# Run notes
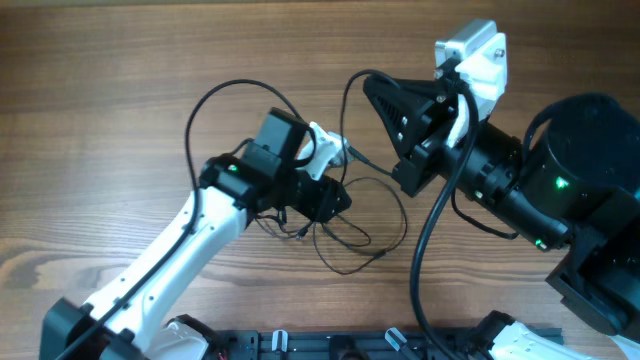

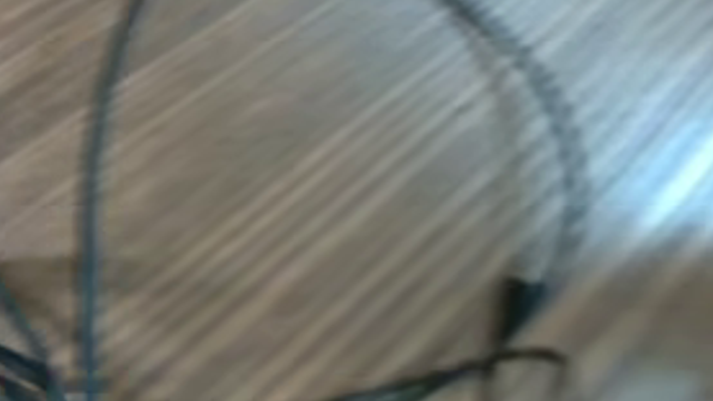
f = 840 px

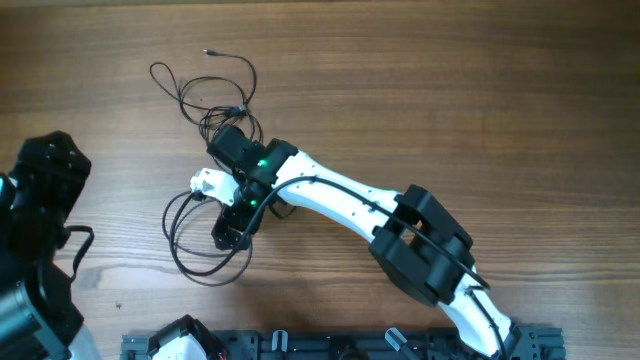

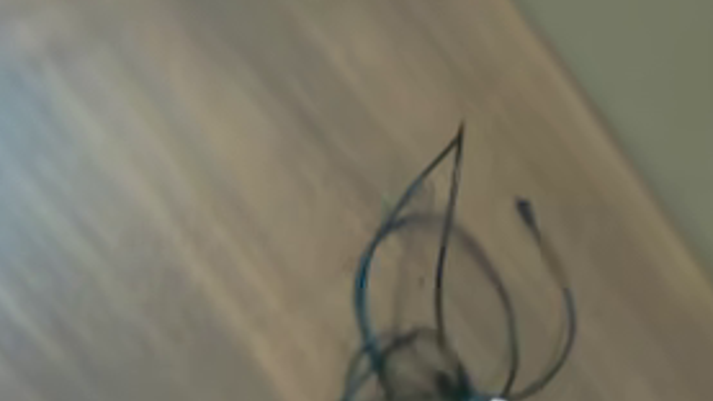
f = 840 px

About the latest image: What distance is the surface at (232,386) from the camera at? roughly 19.1 in
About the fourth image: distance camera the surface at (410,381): roughly 21.3 in
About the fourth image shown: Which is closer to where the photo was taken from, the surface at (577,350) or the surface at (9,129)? the surface at (9,129)
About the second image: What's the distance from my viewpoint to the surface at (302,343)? roughly 10.0 in
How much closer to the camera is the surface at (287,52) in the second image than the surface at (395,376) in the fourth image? 11.2 in
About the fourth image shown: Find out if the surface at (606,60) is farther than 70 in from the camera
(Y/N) N
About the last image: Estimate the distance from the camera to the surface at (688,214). roughly 28.0 in
